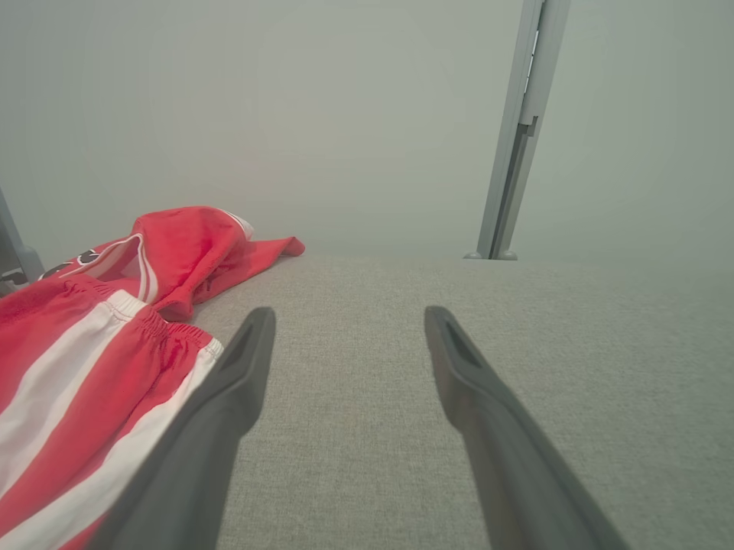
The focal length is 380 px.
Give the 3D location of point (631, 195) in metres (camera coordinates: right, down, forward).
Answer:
(0.505, -0.152, 0.724)

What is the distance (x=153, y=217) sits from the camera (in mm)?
349

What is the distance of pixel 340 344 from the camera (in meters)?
0.293

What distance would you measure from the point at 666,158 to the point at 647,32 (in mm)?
223

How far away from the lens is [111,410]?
0.199 meters

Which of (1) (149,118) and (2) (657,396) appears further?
(1) (149,118)

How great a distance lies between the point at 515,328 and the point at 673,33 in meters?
0.634

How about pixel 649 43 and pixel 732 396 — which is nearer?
pixel 732 396

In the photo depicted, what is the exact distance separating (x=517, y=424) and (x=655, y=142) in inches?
32.43

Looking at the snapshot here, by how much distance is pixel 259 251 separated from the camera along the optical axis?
42.9 cm

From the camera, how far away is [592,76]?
24.76 inches

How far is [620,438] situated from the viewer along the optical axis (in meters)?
0.228

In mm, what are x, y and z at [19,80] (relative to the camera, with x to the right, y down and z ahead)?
(-601, -337, 601)

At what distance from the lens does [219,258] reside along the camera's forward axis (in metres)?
0.343

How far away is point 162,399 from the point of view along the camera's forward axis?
8.68 inches

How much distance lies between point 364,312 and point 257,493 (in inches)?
6.70

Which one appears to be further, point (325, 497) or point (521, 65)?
point (521, 65)

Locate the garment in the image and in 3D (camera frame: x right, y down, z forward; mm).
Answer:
(42, 359), at (-172, 45, 191)
